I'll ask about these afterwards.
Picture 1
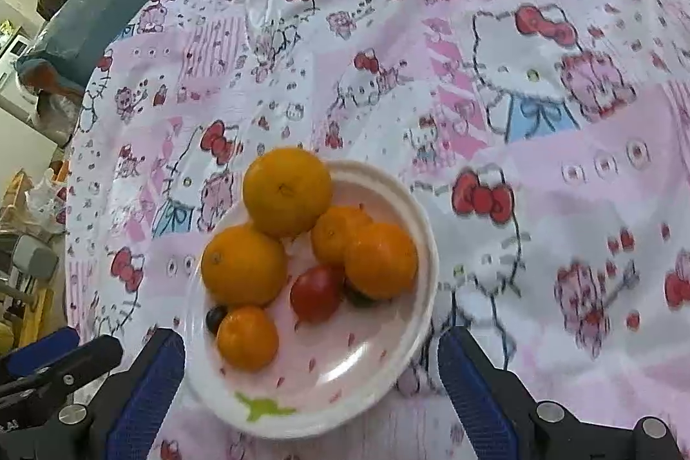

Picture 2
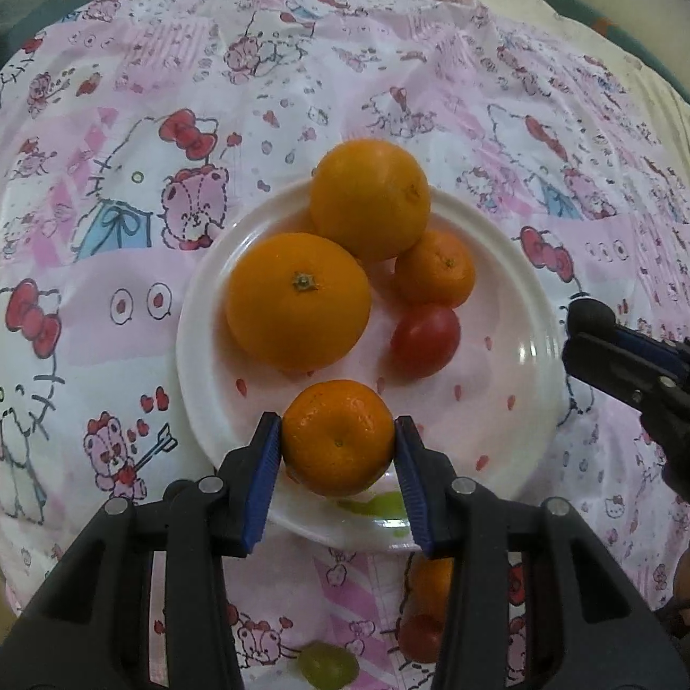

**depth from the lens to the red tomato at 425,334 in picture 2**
Depth: 149 mm.

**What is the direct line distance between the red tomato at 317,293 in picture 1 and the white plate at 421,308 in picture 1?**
It's about 68 mm.

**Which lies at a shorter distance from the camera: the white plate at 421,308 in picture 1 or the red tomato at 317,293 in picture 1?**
The white plate is nearer the lens.

